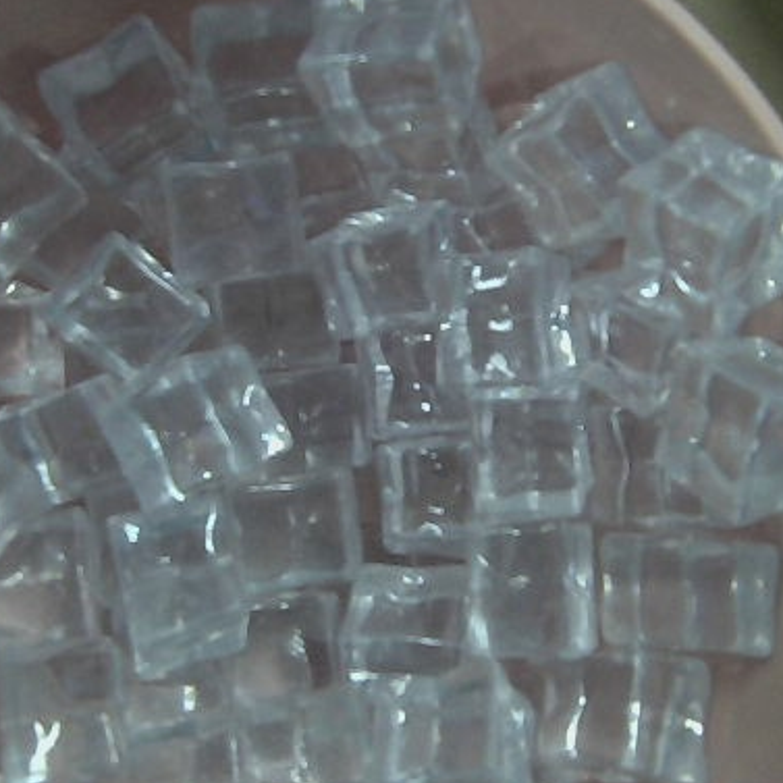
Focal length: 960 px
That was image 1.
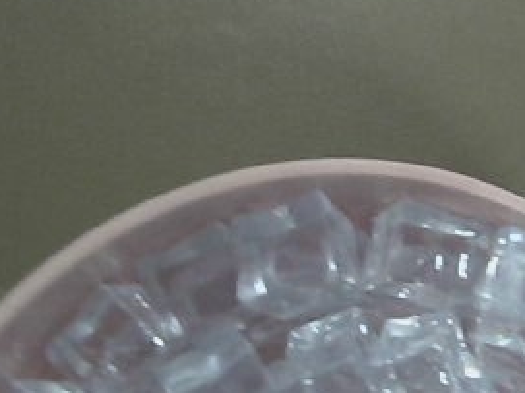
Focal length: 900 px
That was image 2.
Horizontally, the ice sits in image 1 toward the right.
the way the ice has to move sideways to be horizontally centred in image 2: left.
